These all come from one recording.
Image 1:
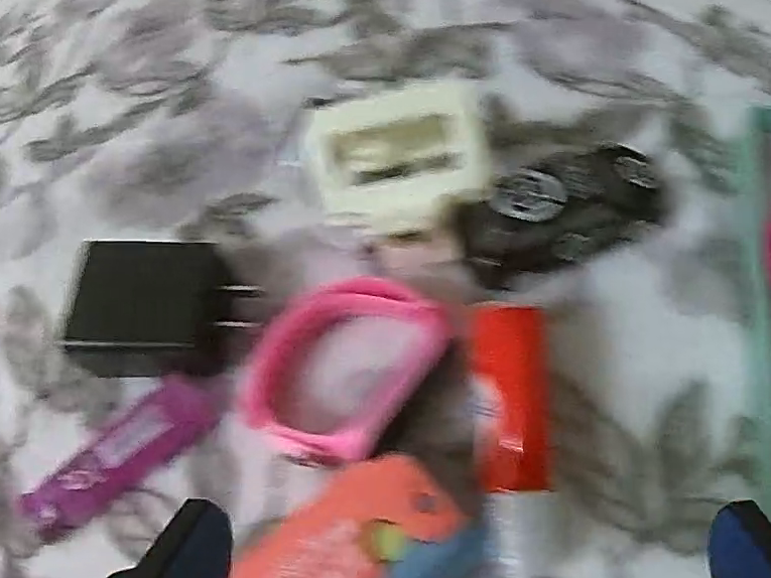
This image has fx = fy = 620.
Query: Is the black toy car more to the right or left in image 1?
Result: right
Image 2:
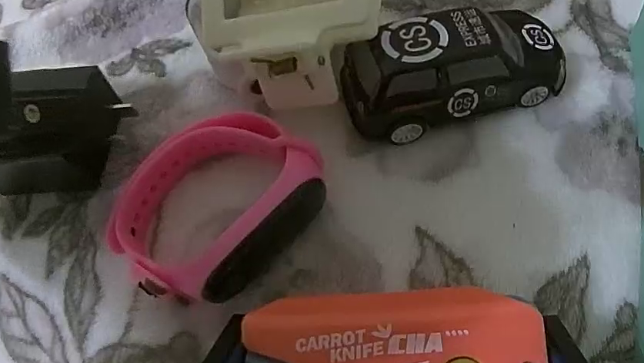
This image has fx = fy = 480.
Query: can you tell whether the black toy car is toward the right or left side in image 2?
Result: right
